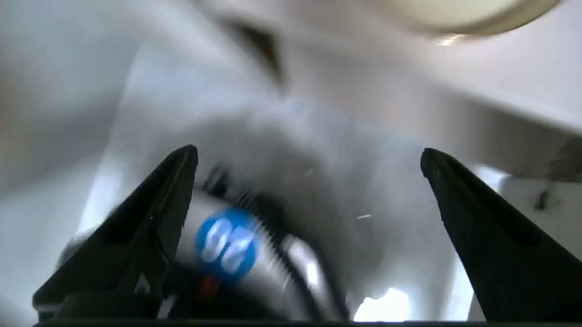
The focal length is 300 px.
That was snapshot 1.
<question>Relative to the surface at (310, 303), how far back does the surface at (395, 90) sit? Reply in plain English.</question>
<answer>Just about 74 millimeters.</answer>
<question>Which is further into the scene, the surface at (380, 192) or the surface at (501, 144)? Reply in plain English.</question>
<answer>The surface at (380, 192) is further away.</answer>
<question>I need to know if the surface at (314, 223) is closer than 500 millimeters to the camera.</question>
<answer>no</answer>
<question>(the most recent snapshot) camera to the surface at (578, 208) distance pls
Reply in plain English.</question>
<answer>Maybe 306 millimeters.</answer>
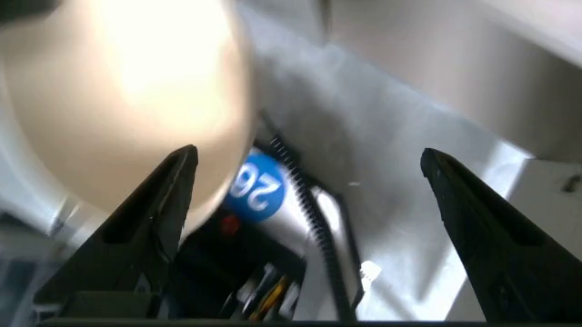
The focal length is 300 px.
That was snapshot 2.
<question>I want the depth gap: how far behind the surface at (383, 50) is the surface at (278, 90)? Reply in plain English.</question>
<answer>About 160 millimeters.</answer>
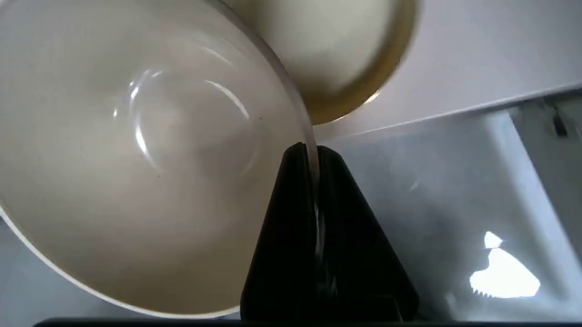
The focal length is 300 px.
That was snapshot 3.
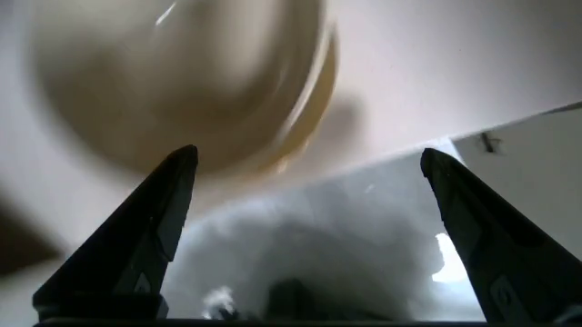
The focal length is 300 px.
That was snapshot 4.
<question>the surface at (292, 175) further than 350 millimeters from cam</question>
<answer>no</answer>
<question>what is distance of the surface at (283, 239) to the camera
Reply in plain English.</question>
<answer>616 millimeters.</answer>
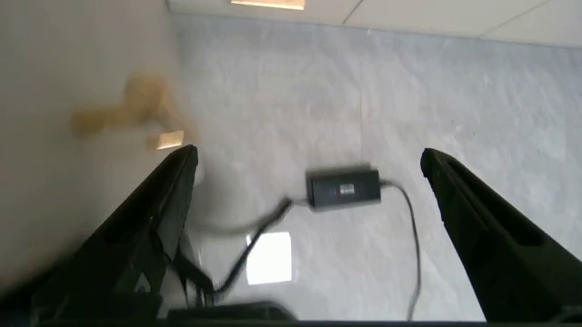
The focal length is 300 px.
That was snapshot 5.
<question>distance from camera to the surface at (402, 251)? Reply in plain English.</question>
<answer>I'd say 980 millimeters.</answer>
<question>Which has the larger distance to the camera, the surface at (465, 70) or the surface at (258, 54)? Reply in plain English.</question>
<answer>The surface at (465, 70) is deeper.</answer>
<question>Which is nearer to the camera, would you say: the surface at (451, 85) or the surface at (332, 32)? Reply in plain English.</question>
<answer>The surface at (332, 32) is nearer the lens.</answer>
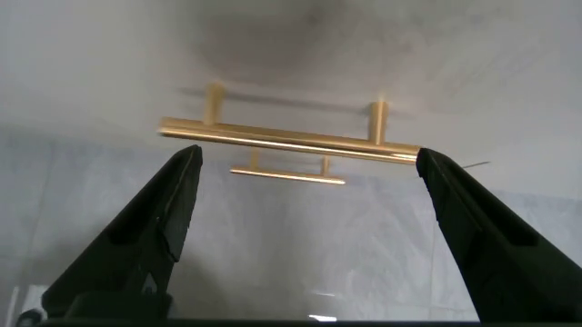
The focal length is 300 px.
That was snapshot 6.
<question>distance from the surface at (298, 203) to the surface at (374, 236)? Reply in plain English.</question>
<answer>Looks like 158 millimeters.</answer>
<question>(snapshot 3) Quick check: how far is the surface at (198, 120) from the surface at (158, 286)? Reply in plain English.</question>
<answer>It's about 93 millimeters.</answer>
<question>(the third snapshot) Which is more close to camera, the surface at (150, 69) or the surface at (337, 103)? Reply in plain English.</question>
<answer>That would be the surface at (150, 69).</answer>
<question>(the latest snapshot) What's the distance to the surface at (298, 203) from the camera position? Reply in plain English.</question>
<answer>I'd estimate 572 millimeters.</answer>
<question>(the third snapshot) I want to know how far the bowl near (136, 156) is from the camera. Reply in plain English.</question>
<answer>186 millimeters from the camera.</answer>
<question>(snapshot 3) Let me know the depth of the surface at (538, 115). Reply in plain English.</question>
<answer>Its depth is about 381 millimeters.</answer>
